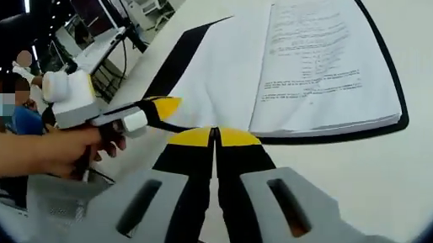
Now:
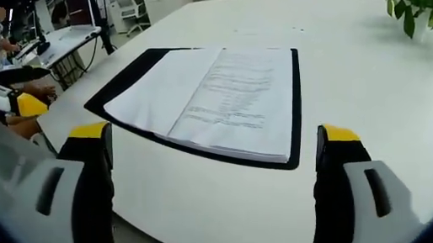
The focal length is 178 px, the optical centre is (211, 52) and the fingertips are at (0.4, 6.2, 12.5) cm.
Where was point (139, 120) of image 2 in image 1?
[204, 119]
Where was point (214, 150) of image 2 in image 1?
[317, 133]
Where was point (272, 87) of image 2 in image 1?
[351, 33]
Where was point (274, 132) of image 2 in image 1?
[377, 87]
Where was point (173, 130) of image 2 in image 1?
[254, 121]
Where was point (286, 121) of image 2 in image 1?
[383, 70]
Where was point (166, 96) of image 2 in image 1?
[228, 78]
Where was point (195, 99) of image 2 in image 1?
[267, 72]
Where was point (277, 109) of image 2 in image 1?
[368, 58]
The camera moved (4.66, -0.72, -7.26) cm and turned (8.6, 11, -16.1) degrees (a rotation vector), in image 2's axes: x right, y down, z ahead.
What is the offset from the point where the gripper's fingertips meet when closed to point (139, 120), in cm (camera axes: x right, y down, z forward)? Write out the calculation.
Match in image 1: (204, 119)
Lens distortion: too large to triangulate
Estimated depth: about 29.8 cm
Right of the camera: about -13.5 cm
Down from the camera: about 12.9 cm
From the fingertips = (right, down, depth) - fingertips = (-13.5, 12.9, 29.8) - (0.4, 6.2, 12.5) = (-13.9, 6.7, 17.3) cm
Would closing now pinch that exact spot? no
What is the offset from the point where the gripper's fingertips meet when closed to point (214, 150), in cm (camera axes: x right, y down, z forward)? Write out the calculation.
Match in image 1: (317, 133)
Lens distortion: too large to triangulate
Estimated depth: about 22.1 cm
Right of the camera: about 0.5 cm
Down from the camera: about 13.8 cm
From the fingertips = (right, down, depth) - fingertips = (0.5, 13.8, 22.1) - (0.4, 6.2, 12.5) = (0.1, 7.6, 9.6) cm
Would closing now pinch that exact spot? no
